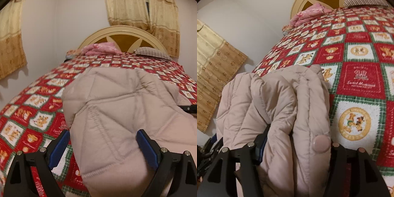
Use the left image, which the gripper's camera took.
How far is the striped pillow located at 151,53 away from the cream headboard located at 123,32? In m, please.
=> about 0.626 m
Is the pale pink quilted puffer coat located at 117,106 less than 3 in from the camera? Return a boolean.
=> false
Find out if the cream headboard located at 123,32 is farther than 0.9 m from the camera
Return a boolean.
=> true
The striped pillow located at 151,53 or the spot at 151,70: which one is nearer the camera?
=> the spot at 151,70
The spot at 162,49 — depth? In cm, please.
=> about 121.7 cm
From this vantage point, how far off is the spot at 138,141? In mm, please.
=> about 89 mm
